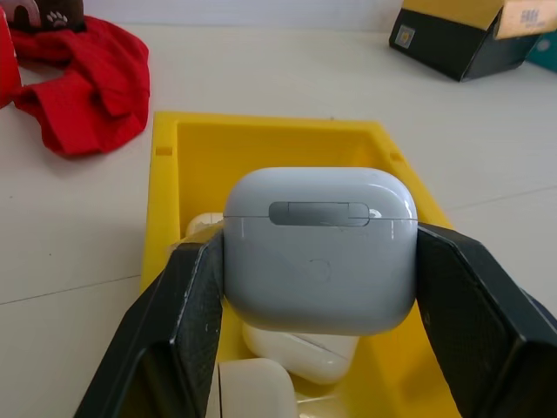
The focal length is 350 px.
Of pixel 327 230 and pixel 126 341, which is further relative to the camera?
pixel 327 230

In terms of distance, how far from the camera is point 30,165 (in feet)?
0.842

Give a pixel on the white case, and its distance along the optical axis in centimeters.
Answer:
(318,251), 8.5 centimeters

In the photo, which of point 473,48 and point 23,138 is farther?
point 473,48

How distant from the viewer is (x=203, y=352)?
0.070 m

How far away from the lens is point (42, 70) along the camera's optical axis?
14.15 inches

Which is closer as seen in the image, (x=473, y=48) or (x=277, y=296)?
(x=277, y=296)

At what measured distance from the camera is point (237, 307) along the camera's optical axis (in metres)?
0.091

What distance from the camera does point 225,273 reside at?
91 mm

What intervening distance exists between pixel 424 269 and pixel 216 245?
2.06 inches

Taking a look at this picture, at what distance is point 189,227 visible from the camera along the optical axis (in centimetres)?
20.4

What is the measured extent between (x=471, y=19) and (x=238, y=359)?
21.16 inches

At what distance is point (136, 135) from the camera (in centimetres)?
30.2

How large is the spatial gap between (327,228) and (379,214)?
13 millimetres

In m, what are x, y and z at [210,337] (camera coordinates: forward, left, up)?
(0.075, 0.014, -0.027)

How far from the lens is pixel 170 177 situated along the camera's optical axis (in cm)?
15.2

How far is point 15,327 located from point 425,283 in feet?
0.638

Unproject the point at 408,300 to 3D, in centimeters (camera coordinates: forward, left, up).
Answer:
(8.5, -3.3, -2.2)
